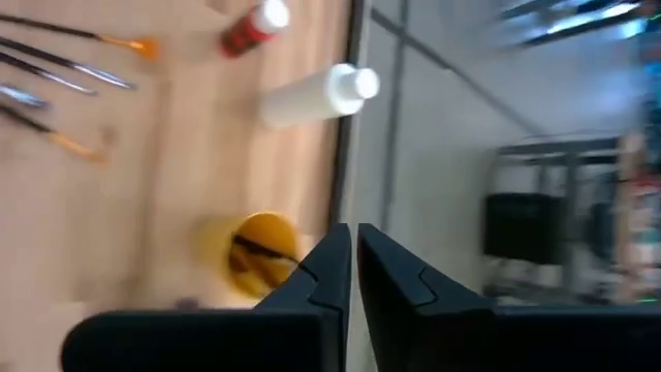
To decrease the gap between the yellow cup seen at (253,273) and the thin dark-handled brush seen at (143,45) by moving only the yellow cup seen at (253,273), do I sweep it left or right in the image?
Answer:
left
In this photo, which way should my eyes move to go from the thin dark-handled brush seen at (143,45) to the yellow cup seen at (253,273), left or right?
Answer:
right
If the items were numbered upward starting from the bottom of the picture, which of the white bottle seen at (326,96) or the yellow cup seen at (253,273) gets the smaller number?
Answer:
the yellow cup
